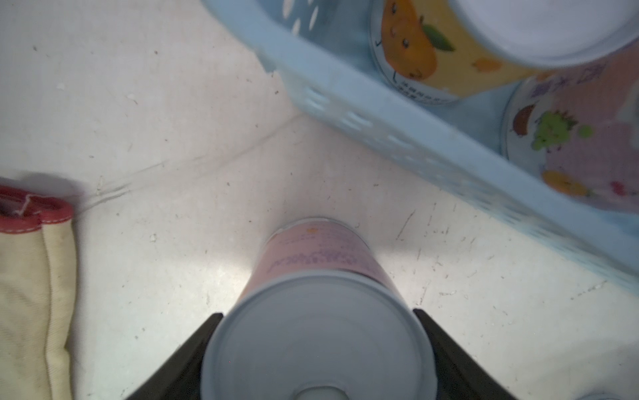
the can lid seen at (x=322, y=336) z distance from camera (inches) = 2.8
